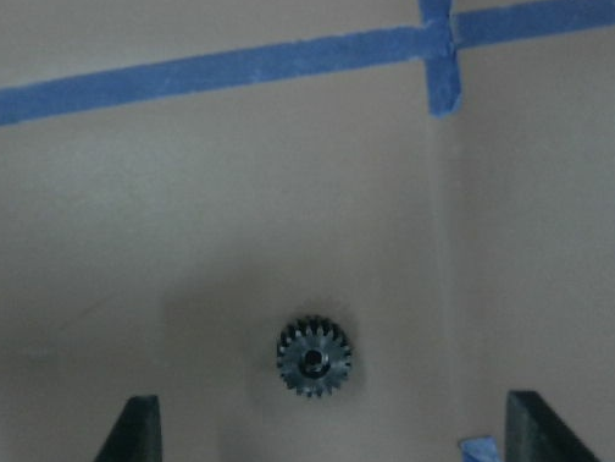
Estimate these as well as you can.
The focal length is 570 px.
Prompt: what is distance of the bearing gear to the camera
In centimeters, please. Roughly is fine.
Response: 17 cm.

